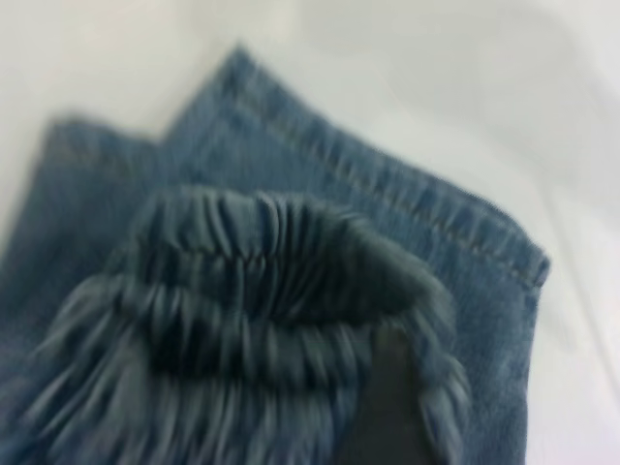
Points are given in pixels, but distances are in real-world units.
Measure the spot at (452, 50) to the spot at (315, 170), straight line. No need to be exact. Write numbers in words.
eighty-six millimetres
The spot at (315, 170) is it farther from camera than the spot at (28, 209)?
yes
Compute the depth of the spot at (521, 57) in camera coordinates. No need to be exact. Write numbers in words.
two hundred eighty-two millimetres
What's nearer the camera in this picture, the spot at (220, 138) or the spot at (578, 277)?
the spot at (220, 138)
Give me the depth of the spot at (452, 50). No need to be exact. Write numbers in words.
two hundred sixty-eight millimetres
